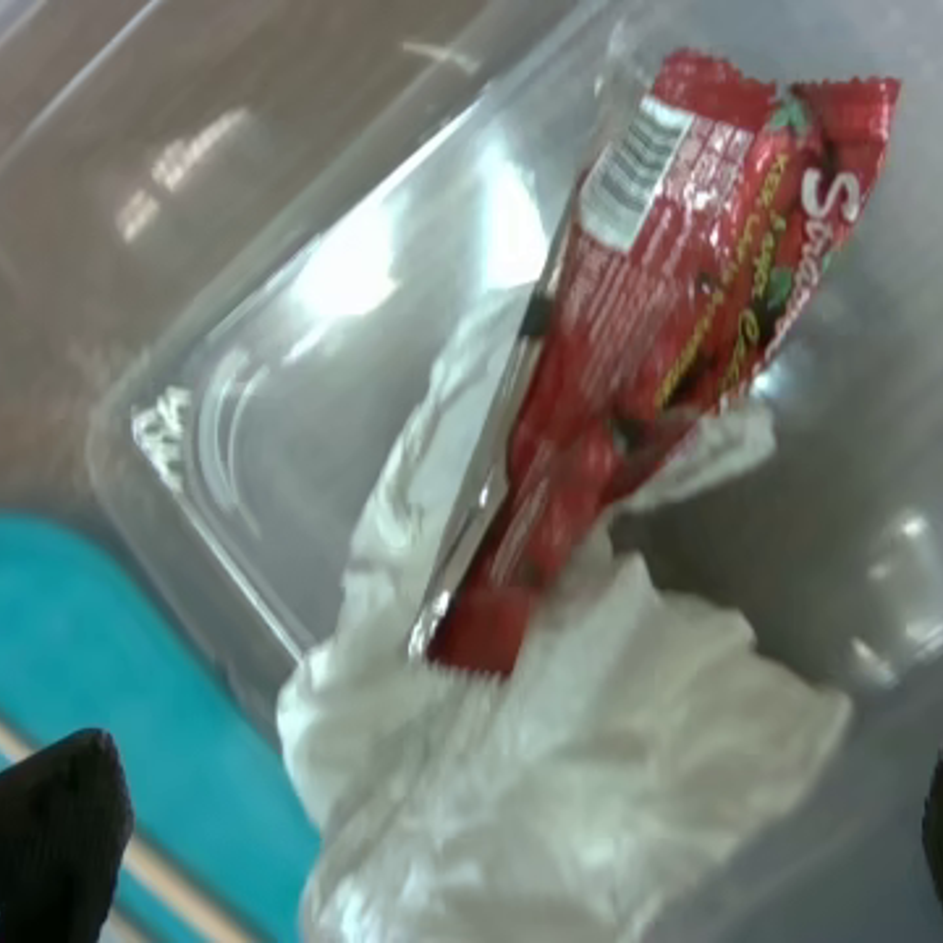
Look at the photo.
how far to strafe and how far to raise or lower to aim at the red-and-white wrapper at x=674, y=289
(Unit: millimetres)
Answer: 27 mm right and 37 mm up, then it's aligned.
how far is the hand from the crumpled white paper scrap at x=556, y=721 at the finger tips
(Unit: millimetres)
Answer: That's about 70 mm.
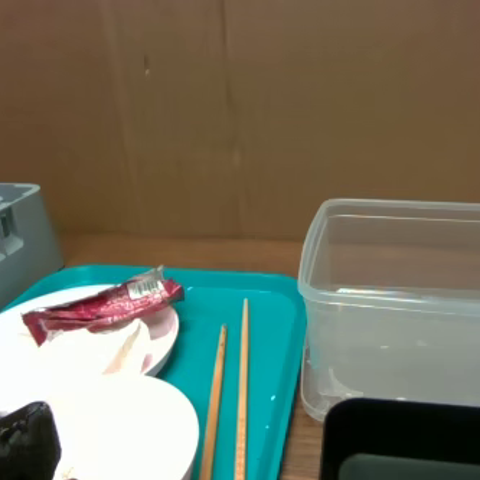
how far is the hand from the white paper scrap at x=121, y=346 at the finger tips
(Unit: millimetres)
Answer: That's about 320 mm.
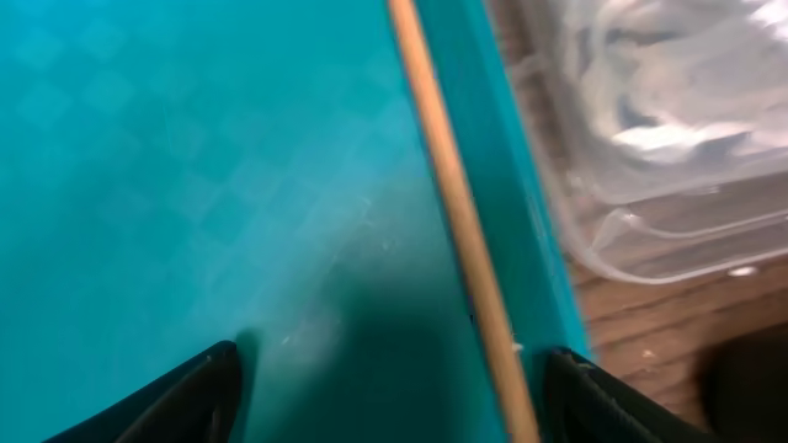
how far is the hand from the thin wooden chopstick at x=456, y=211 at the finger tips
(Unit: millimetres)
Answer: That's about 44 mm.
